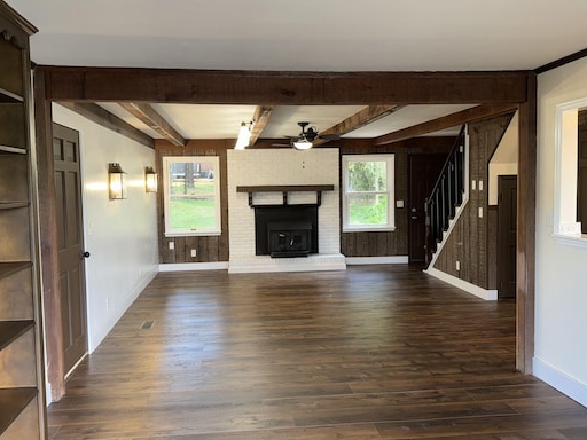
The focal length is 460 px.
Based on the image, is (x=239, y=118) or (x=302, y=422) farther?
(x=239, y=118)

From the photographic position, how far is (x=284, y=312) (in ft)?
18.1

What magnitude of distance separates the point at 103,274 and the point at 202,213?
3790mm

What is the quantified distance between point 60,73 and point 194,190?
534 cm

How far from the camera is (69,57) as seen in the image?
2941 mm

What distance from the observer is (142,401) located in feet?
10.7

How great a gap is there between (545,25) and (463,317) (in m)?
3.48

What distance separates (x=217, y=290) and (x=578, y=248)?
476 centimetres

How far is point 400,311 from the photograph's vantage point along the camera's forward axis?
5.51m

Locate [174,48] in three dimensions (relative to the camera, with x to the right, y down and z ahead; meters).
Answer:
(-0.71, -1.03, 2.76)

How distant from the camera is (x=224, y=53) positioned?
9.41 feet

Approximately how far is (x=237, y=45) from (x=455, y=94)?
174 cm

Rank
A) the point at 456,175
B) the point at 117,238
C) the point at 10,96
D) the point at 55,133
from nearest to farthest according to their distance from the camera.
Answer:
the point at 10,96
the point at 55,133
the point at 117,238
the point at 456,175

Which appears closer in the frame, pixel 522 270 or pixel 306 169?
pixel 522 270

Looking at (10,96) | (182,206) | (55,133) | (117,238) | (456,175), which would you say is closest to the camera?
(10,96)

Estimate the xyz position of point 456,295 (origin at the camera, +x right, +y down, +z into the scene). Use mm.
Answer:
(2192, 1007, 6226)

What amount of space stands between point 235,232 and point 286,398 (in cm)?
530

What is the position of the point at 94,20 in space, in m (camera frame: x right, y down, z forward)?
(-1.00, -1.00, 2.29)

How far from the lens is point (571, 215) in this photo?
336 cm

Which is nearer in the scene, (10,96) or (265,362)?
(10,96)

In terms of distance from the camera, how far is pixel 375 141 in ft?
27.4

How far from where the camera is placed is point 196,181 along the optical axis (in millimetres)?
8469

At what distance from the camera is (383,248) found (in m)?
8.83
